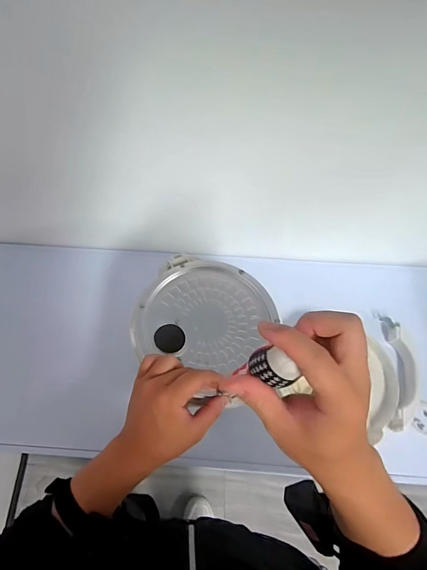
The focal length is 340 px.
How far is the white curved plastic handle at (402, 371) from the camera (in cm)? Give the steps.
Opposite edges: (389, 316), (400, 431)
Real size ~ 20.1 cm
Size in the image = sqrt((400 - 389)**2 + (431 - 316)**2) = 116 px
Distance = focal length * real size / size in the image = 340 * 20.1 / 116 = 58.9 cm
